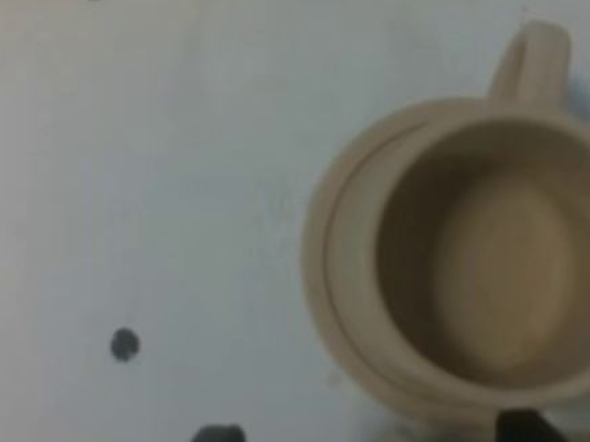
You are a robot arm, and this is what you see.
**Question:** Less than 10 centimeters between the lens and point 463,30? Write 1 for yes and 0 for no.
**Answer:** 0

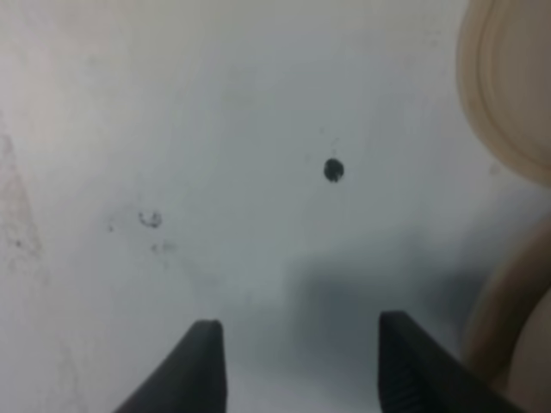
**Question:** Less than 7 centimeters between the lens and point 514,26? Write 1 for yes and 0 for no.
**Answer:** 0

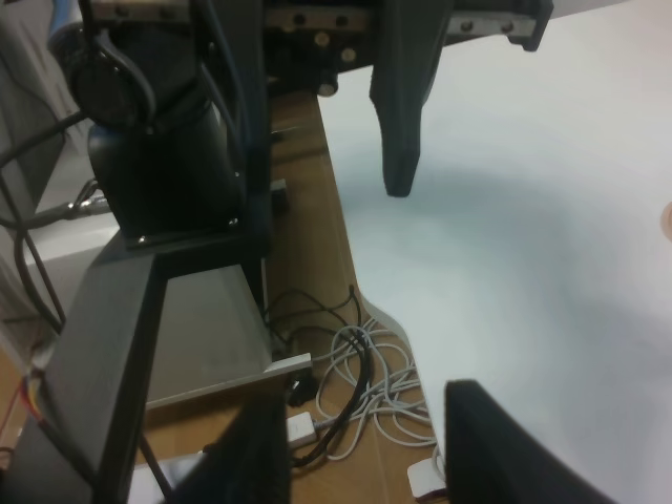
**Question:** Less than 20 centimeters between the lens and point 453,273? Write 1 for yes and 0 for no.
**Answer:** 0

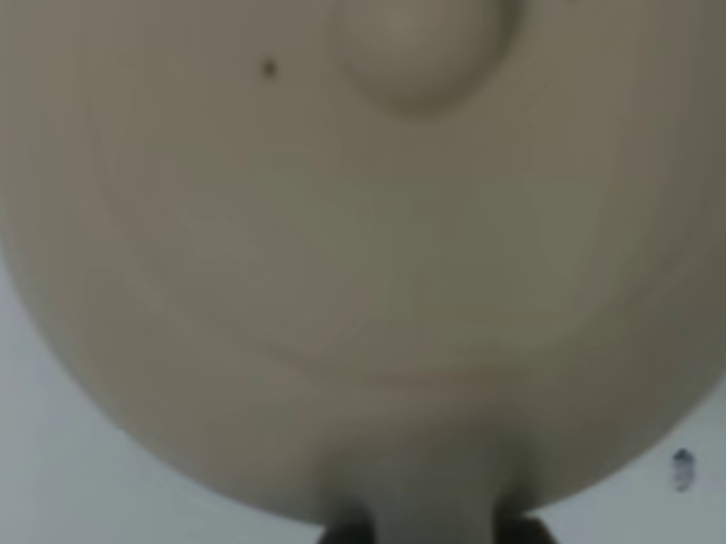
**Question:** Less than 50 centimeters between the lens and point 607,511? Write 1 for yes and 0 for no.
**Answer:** 1

